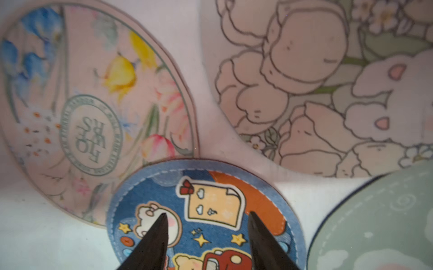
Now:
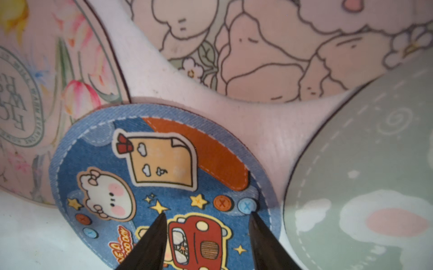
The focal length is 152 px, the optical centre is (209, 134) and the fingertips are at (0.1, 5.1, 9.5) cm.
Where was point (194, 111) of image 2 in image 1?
[251, 171]
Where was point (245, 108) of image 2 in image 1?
[292, 176]
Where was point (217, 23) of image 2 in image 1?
[283, 118]
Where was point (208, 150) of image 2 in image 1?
[256, 201]
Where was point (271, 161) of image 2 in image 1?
[305, 216]
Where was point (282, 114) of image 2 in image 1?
[319, 184]
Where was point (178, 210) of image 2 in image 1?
[218, 244]
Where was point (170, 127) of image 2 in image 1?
[228, 180]
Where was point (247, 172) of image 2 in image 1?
[285, 222]
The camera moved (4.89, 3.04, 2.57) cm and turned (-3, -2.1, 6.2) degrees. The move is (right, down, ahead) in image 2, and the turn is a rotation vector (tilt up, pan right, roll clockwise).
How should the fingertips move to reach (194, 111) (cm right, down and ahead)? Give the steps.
Same point in image 1: (251, 171)
Lens distortion: small
With the camera's turn undone = (251, 171) rotated by (3, 2.1, -6.2) degrees = (260, 158)
Disparity in x = 260 - 194 = 66 px
Pixels from centre = 260 - 209 = 51 px
Depth = (focal length * move right - pixels from centre * move ahead) / disparity = (152 * 4.89 - 51 * 2.57) / 66 = (743.28 - 131.07) / 66 = 612.21 / 66 = 9.3 cm
Right of the camera = (x - centre x) * depth / focal length = (194 - 209) * 9.3 / 152 = -0.9 cm
Down from the camera = (y - centre y) * depth / focal length = (111 - 134) * 9.3 / 152 = -1.4 cm
From the fingertips = (right, down, depth) - fingertips = (-0.9, -1.4, 9.3) - (0.1, 5.1, 9.5) = (-1.0, -6.5, -0.2) cm
If I closed now, would that point be between the fingertips? no
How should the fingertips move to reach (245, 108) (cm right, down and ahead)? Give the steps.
Same point in image 1: (292, 176)
Lens distortion: small
With the camera's turn undone = (292, 176) rotated by (3, 2.1, -6.2) degrees = (302, 159)
Disparity in x = 302 - 245 = 57 px
Pixels from centre = 302 - 209 = 93 px
Depth = (focal length * move right - pixels from centre * move ahead) / disparity = (152 * 4.89 - 93 * 2.57) / 57 = (743.28 - 239.01) / 57 = 504.27 / 57 = 8.8 cm
Right of the camera = (x - centre x) * depth / focal length = (245 - 209) * 8.8 / 152 = 2.1 cm
Down from the camera = (y - centre y) * depth / focal length = (108 - 134) * 8.8 / 152 = -1.5 cm
From the fingertips = (right, down, depth) - fingertips = (2.1, -1.5, 8.8) - (0.1, 5.1, 9.5) = (2.0, -6.6, -0.7) cm
If I closed now, would that point be between the fingertips? no
